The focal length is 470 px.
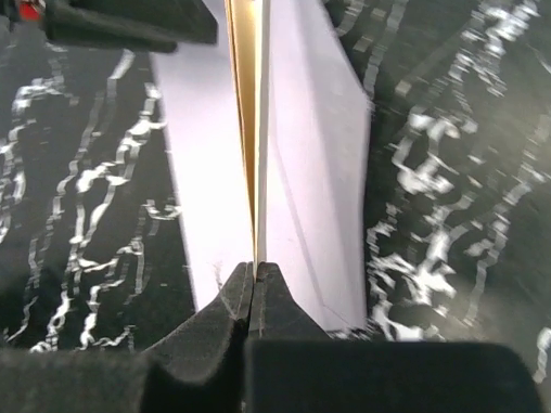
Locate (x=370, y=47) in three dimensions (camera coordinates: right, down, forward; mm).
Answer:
(51, -85, 251)

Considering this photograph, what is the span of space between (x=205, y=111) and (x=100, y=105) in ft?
0.332

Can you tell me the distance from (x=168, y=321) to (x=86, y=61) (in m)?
0.208

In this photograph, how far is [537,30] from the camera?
212 mm

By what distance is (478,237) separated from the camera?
0.227 metres

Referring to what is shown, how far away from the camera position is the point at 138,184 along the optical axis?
340mm

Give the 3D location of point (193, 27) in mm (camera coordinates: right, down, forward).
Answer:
(-42, -93, 246)

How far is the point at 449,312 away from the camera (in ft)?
0.769

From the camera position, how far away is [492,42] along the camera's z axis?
0.727 ft

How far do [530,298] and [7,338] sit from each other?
43.6 cm

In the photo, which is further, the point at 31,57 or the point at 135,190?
the point at 31,57

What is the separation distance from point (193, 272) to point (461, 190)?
0.179m

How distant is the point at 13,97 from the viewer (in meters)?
0.414

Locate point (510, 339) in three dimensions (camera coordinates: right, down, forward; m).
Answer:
(0.112, 0.064, 0.221)

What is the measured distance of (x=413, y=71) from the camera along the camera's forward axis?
0.789ft

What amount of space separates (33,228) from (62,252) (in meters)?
0.043

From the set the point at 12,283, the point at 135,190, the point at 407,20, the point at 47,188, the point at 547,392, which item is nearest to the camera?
the point at 547,392

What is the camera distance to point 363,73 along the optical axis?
0.253 m

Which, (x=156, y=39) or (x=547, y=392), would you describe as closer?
(x=547, y=392)

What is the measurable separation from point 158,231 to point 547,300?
0.789 feet

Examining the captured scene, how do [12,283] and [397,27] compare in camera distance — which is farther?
[12,283]

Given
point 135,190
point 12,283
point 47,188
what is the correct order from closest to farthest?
point 135,190
point 47,188
point 12,283

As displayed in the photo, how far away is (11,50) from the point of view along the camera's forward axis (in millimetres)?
413
